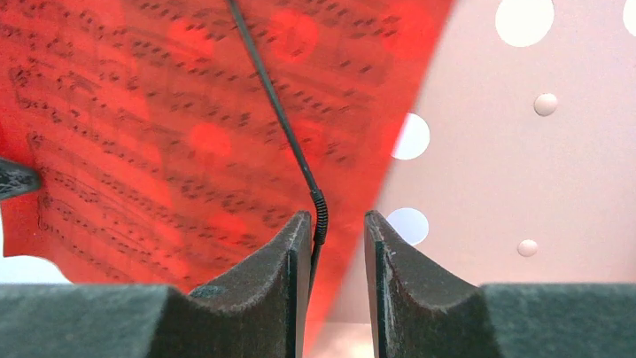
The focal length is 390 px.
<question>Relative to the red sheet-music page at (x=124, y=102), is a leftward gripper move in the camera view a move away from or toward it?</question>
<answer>Toward</answer>
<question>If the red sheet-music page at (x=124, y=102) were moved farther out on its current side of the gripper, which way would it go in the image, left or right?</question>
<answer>Left</answer>
